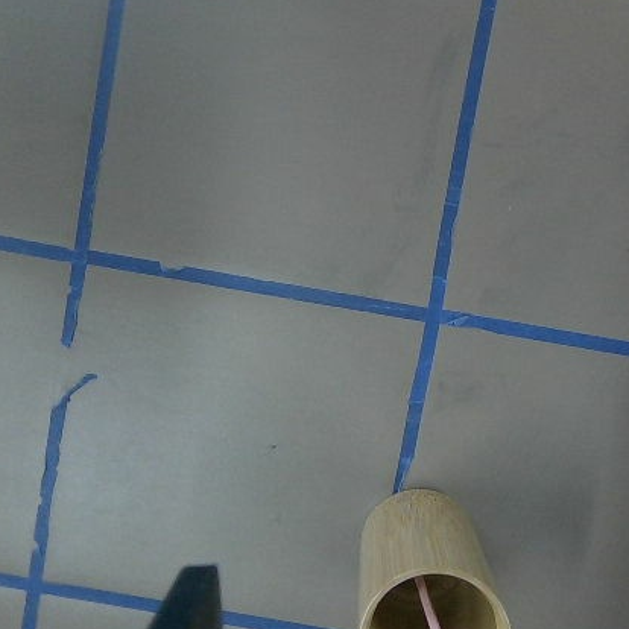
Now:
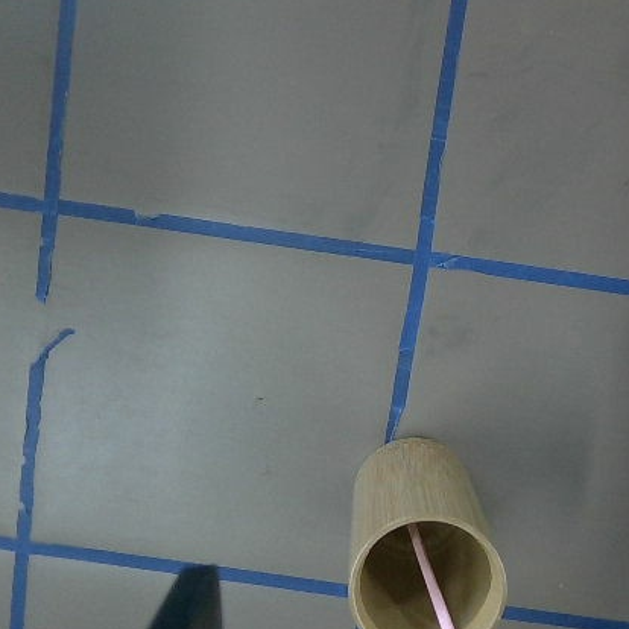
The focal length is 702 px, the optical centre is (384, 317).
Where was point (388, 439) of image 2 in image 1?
[396, 490]
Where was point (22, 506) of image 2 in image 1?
[36, 546]
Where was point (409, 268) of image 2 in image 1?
[421, 324]
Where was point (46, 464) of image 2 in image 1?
[62, 505]
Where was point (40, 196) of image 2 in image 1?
[70, 247]
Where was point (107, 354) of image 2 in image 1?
[127, 400]
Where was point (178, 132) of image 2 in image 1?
[205, 191]
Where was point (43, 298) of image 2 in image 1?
[68, 344]
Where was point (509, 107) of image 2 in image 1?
[520, 175]
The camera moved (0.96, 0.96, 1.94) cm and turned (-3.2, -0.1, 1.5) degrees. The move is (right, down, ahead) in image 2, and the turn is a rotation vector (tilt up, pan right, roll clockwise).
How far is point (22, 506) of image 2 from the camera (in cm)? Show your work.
Match in image 1: (36, 546)
Lens distortion: small
With the camera's turn undone = (36, 546) rotated by (3.2, 0.1, -1.5) degrees = (49, 512)
Disparity in x = 49 - 22 = 27 px
Pixels from centre = 49 - 384 = -335 px
Depth = (focal length × move right - pixels from centre × move ahead) / disparity = (702 × 0.96 - (-335) × 1.94) / 27 = (673.92 - (-649.9)) / 27 = 1323.82 / 27 = 49.0 cm
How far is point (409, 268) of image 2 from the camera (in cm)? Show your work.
Match in image 1: (421, 324)
Lens distortion: small
With the camera's turn undone = (421, 324) rotated by (3.2, 0.1, -1.5) degrees = (422, 284)
Disparity in y = 284 - 268 = 16 px
Pixels from centre = 284 - 317 = -33 px
Depth = (focal length × move down - pixels from centre × move ahead) / disparity = (702 × 0.96 - (-33) × 1.94) / 16 = (673.92 - (-64.02)) / 16 = 737.94 / 16 = 46.1 cm
